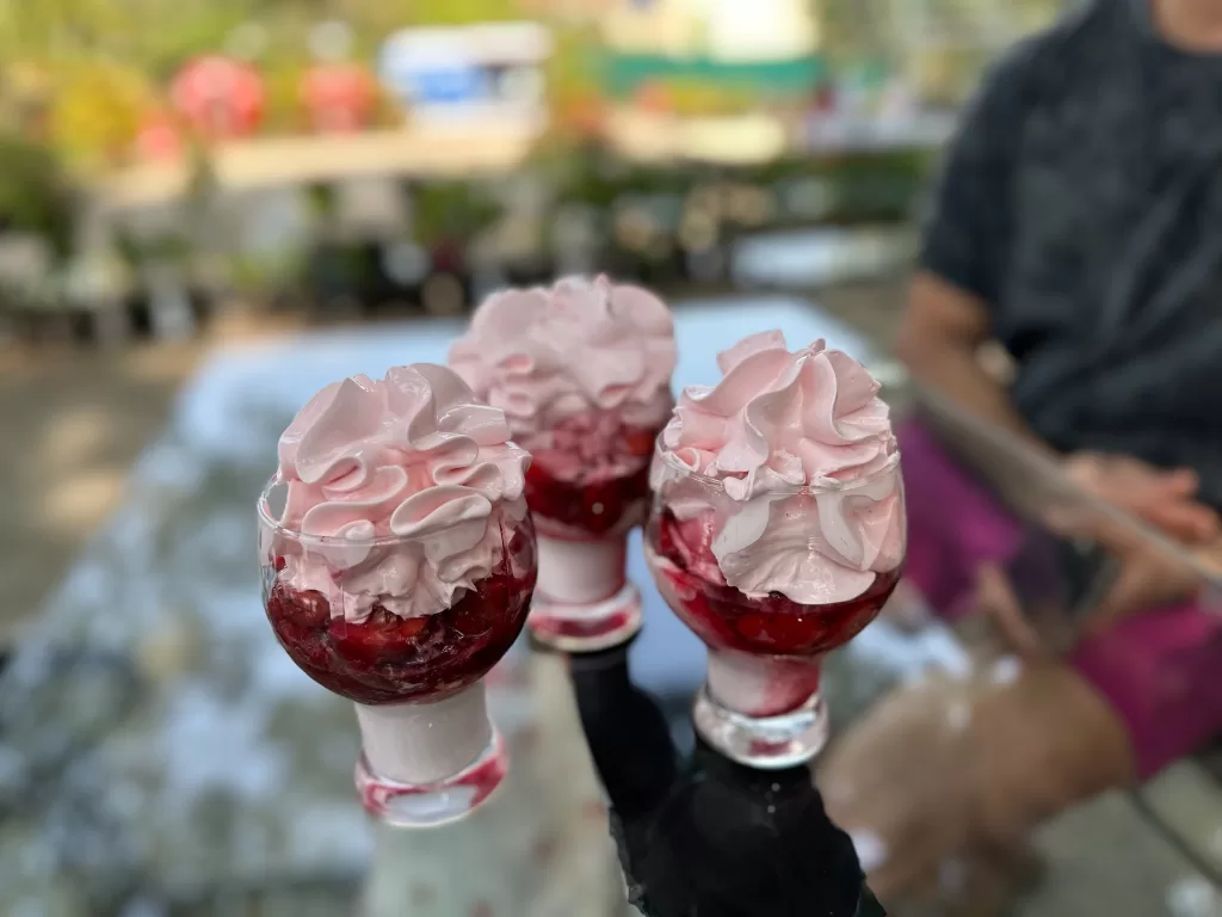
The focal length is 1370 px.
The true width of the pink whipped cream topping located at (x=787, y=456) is 6.5 centimeters.
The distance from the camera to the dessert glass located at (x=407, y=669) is 38.5 centimeters.
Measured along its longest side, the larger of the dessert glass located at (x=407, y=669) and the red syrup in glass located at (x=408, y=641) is the dessert glass.
